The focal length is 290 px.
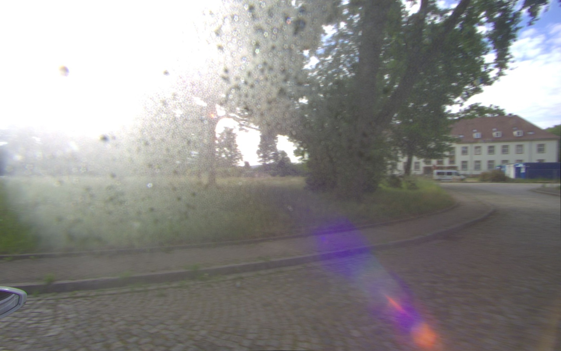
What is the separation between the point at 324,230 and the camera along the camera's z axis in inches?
288

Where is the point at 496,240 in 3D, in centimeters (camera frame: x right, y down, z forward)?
(523, 139, 697)

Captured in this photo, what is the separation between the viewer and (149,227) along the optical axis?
6.32 meters

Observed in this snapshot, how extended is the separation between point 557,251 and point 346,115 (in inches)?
273

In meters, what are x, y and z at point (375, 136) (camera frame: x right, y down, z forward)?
(4.07, -1.84, 12.29)

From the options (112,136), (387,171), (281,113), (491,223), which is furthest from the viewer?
(112,136)

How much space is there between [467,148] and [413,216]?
272 feet

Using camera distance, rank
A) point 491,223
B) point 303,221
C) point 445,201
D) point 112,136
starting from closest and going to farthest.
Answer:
point 303,221 < point 491,223 < point 445,201 < point 112,136

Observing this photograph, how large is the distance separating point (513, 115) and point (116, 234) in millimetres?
101529

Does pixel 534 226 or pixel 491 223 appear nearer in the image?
pixel 534 226

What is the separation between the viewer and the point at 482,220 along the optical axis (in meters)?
9.73

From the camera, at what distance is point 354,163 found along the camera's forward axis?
12014mm

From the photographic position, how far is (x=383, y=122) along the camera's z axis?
1226 cm

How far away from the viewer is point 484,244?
21.9 ft

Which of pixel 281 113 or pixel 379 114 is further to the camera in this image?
pixel 379 114

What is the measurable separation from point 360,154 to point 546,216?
696 centimetres

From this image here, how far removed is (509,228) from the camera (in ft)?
27.5

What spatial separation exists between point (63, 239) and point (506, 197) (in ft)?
75.6

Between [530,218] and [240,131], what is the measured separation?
71.0 ft

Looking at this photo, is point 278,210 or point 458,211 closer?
point 278,210

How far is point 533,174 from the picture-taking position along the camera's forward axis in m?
47.6

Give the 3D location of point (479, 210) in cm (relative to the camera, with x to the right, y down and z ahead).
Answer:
(813, 116, 1174)

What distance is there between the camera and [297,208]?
33.3 feet
